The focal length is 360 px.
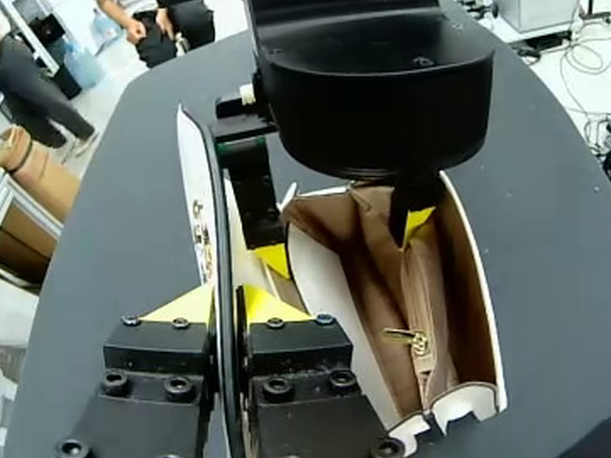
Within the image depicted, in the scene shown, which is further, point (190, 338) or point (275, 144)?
point (275, 144)

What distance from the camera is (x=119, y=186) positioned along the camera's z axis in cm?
47.3

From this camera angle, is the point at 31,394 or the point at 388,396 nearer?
the point at 388,396

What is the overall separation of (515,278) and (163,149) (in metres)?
0.479

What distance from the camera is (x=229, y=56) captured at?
1.946ft

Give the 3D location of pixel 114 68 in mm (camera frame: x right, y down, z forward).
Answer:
(-1919, -1607, 2993)

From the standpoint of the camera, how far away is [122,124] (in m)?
0.580

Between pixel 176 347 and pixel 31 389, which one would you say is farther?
pixel 31 389

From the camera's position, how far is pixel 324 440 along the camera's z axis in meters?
0.062

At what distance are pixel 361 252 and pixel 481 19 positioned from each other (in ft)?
6.058

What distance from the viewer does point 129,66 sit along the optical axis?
2.885m

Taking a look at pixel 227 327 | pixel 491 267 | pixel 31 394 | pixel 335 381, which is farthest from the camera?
pixel 31 394

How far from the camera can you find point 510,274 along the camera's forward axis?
26.4 cm

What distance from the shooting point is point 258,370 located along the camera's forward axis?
82 mm

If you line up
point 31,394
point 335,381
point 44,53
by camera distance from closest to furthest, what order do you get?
point 335,381 → point 31,394 → point 44,53

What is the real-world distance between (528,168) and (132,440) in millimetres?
368

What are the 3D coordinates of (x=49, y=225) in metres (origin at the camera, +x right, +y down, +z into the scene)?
(-0.773, 0.022, 0.902)

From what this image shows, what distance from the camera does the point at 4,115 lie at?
7.498 ft

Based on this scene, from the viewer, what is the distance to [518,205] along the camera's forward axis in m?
0.291

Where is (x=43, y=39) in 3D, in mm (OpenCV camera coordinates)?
(-2707, -1920, 2609)

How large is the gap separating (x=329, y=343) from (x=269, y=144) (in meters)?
0.372

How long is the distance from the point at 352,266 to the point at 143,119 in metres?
0.475

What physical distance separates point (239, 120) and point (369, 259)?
17.9 cm
